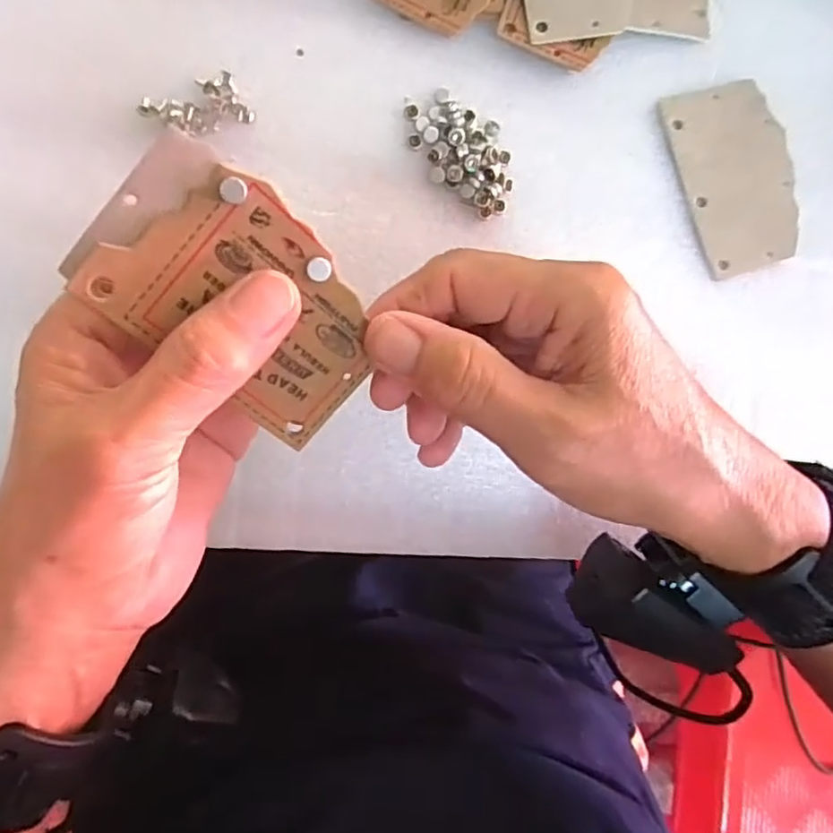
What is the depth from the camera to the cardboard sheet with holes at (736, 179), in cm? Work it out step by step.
Edges: (710, 87), (766, 266)
Physical size across the view ≈ 8.5 cm
Size in pixels = √((766 − 710)² + (266 − 87)²) = 188 px
Focal length ≈ 640 px
Depth = focal length × physical size ÷ size in pixels = 640 × 8.5 ÷ 188 = 28.9 cm
